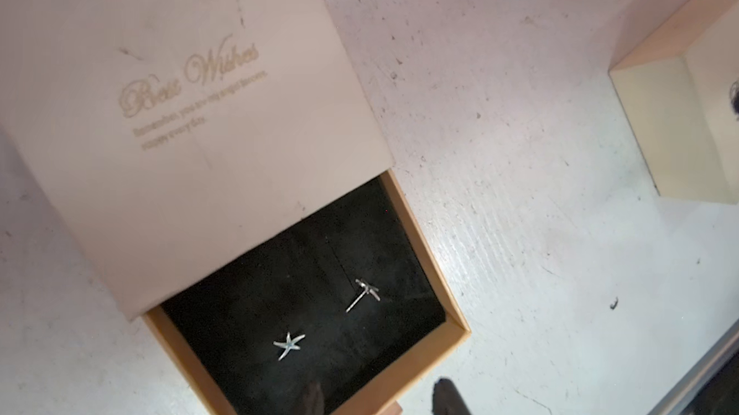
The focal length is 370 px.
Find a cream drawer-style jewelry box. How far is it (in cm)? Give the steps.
Pixel: (142, 41)
Edges: (75, 237), (368, 105)
Size in the image = sqrt((368 - 75)^2 + (237 - 105)^2) = 321 px
Actual size ≈ 9.0 cm
Distance from the camera = focal length * actual size / size in the image = 370 * 9.0 / 321 = 10.4 cm
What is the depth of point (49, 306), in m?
0.127
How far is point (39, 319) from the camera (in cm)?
12.7
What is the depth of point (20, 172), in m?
0.122
